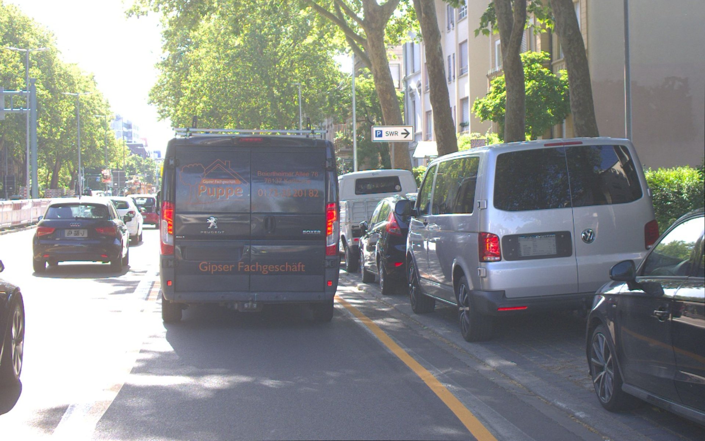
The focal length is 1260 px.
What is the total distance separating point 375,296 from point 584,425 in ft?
33.8

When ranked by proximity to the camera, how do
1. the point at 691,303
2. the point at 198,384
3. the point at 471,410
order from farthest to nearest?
1. the point at 198,384
2. the point at 471,410
3. the point at 691,303

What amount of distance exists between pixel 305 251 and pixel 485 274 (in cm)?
249

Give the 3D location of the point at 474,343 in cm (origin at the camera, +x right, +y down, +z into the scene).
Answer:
(124, 127, 1259)

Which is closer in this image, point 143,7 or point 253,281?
point 253,281

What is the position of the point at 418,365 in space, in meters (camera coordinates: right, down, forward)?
(0.61, 1.33, 11.27)

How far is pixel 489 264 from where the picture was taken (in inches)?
469

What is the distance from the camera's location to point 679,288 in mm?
7304

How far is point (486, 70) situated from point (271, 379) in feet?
169

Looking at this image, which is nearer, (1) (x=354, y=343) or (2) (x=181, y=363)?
(2) (x=181, y=363)

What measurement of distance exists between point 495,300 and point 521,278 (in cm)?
33

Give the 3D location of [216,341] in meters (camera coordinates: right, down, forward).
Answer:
(-1.37, 1.28, 12.96)

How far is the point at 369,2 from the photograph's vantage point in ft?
134

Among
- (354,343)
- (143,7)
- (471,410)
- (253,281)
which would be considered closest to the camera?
(471,410)

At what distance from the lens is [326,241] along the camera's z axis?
13.7 metres

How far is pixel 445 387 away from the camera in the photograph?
10036 millimetres

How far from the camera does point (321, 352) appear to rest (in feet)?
39.7

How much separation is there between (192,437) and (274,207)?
6008 mm

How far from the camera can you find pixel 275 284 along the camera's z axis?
45.0ft

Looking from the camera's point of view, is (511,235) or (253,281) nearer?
(511,235)

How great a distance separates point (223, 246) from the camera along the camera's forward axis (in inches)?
539

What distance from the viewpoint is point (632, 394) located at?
826 cm

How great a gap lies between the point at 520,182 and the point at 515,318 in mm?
1261
